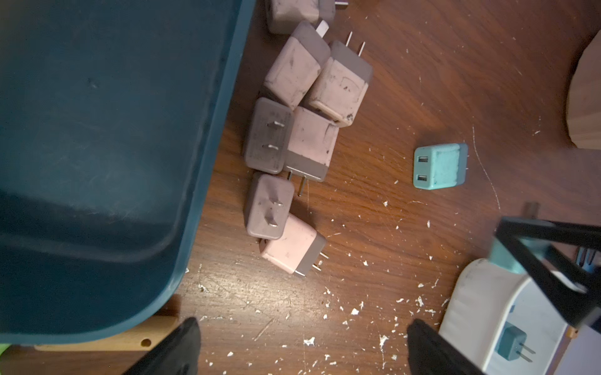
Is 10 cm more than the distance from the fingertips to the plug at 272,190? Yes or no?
yes

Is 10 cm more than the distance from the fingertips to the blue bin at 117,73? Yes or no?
no

